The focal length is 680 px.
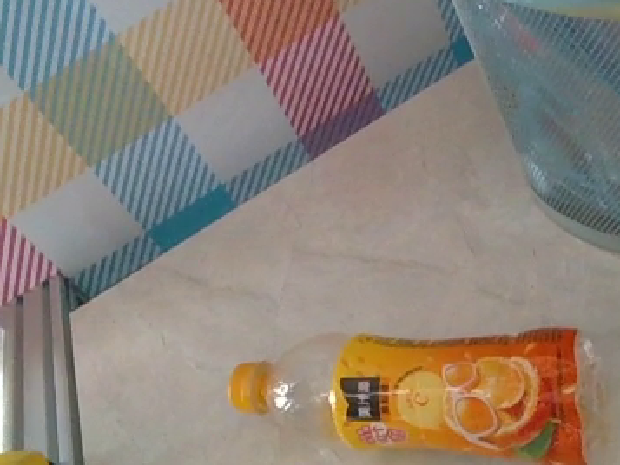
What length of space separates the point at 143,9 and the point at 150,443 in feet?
1.097

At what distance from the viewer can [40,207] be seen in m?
0.617

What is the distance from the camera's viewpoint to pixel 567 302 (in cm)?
39.8

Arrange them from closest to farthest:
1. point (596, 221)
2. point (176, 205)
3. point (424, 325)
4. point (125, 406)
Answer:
1. point (596, 221)
2. point (424, 325)
3. point (125, 406)
4. point (176, 205)

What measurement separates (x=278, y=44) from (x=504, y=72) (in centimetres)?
28.6

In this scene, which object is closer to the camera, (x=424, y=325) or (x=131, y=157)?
(x=424, y=325)

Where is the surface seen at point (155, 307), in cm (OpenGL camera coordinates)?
(-12.6, -6.2, -56.1)

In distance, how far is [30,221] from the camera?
2.038 ft

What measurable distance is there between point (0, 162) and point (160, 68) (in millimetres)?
157

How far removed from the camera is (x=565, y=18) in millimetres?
289

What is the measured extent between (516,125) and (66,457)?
0.382 m

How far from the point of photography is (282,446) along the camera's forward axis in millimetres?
418

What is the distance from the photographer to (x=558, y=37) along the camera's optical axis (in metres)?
0.303

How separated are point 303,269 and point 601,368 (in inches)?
8.97

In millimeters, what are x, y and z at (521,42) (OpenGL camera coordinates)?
(103, 92, -326)

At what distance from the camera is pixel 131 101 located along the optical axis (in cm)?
59.0

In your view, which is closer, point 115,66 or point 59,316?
point 115,66

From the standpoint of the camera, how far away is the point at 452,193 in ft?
1.642

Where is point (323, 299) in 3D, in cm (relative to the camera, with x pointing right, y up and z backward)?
(1.0, -4.7, -48.5)

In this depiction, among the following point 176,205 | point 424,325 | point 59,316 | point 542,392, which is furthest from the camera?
point 176,205

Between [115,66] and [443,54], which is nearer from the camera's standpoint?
[115,66]

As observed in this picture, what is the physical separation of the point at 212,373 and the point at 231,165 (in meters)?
0.239

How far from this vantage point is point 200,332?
518mm
